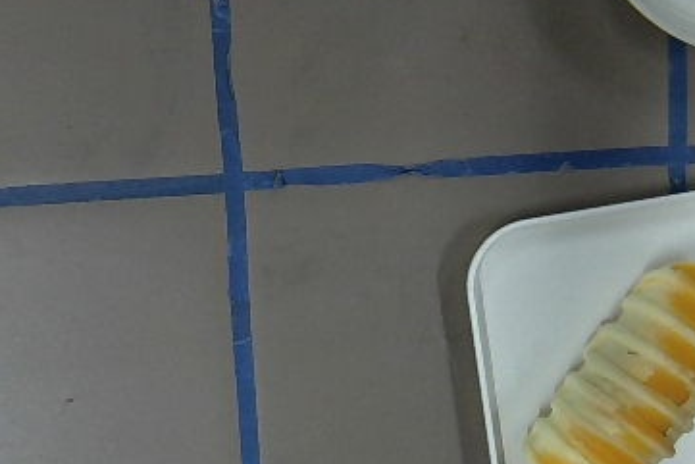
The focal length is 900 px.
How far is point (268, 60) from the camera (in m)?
0.46
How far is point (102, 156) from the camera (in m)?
0.46
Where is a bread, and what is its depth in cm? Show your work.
Position in the image: (655, 362)
Endpoints: (586, 347), (690, 429)
Span in the image = √((690 - 586)² + (429 - 347)²) = 132 px
Actual span ≈ 6.4 cm
Depth = focal length × actual span / span in the image = 900 × 6.4 / 132 = 43.6 cm
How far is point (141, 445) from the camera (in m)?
0.48
